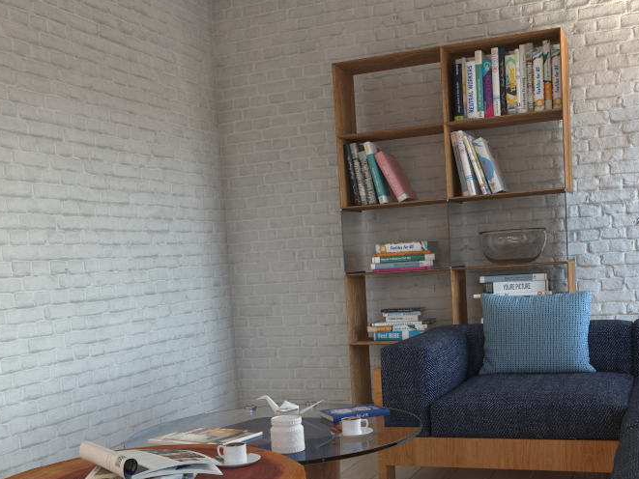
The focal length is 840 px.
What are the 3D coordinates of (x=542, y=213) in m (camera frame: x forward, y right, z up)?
(5.10, 1.34, 0.15)

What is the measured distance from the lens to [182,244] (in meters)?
5.35

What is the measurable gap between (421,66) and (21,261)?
272 cm

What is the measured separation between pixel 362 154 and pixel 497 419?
2250mm

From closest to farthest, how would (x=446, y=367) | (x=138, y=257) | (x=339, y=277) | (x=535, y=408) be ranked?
(x=535, y=408) → (x=446, y=367) → (x=138, y=257) → (x=339, y=277)

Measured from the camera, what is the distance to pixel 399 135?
17.1 feet

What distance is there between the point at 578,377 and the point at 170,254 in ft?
8.53

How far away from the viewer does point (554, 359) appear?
391 cm

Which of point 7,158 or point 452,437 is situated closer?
point 452,437

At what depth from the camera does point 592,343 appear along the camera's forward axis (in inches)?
157

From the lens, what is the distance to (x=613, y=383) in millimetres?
3623

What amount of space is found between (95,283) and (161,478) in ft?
8.52

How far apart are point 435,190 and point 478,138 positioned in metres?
0.55

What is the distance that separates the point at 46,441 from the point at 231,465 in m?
2.07

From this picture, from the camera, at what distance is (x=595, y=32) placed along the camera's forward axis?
197 inches

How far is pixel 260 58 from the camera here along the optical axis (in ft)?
19.1

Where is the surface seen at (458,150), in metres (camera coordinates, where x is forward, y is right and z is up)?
(4.97, 0.81, 0.51)

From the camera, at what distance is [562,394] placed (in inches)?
134

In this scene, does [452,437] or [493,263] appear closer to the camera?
[452,437]

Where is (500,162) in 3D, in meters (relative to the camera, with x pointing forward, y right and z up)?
(5.20, 1.10, 0.46)

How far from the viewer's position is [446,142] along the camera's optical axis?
4917 mm

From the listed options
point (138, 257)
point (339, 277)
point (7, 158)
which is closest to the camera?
point (7, 158)

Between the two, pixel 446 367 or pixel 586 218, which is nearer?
pixel 446 367
